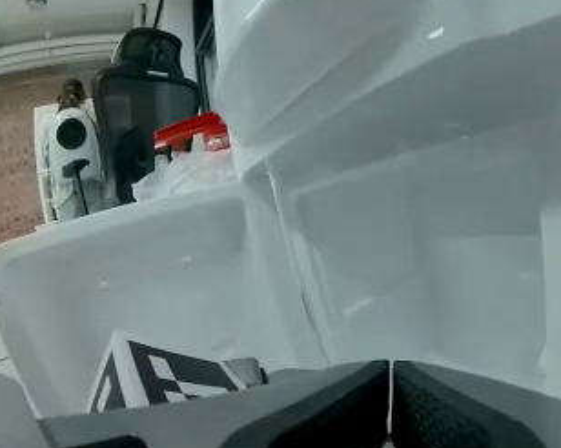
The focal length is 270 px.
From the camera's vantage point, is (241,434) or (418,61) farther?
(418,61)

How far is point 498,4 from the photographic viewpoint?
0.053m

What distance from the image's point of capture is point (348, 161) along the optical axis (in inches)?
7.53

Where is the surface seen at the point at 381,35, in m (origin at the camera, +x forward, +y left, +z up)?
(0.093, -0.034, 0.076)

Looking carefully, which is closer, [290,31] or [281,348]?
[290,31]

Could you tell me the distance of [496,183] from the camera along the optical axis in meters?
0.222

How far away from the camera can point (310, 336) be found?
31.2 cm

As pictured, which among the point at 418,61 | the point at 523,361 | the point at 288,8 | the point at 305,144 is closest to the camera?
the point at 418,61

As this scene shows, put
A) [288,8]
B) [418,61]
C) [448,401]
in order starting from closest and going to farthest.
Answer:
1. [448,401]
2. [418,61]
3. [288,8]

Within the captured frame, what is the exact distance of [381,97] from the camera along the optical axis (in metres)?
0.110

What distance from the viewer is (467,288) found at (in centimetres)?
28.2

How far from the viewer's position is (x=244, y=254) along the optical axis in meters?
0.309

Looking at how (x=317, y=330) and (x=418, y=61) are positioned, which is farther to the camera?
(x=317, y=330)

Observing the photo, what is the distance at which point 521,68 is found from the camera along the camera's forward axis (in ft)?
0.215

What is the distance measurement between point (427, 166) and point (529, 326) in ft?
0.767

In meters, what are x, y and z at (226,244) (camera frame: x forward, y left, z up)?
(0.308, 0.057, -0.022)

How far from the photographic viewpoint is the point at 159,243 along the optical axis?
28.9 centimetres

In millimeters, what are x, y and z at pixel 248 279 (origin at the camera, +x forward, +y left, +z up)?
(311, 36, -59)

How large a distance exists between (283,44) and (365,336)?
30.8 centimetres

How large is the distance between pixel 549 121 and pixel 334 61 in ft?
0.328

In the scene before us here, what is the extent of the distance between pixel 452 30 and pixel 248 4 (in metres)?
0.264

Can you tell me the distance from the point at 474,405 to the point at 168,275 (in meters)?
0.293

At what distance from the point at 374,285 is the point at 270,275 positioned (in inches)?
4.91
